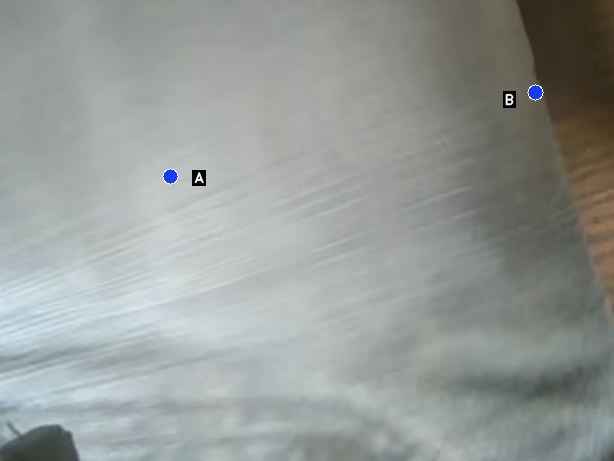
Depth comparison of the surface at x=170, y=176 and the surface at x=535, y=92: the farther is the surface at x=170, y=176.
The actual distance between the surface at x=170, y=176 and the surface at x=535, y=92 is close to 9 cm.
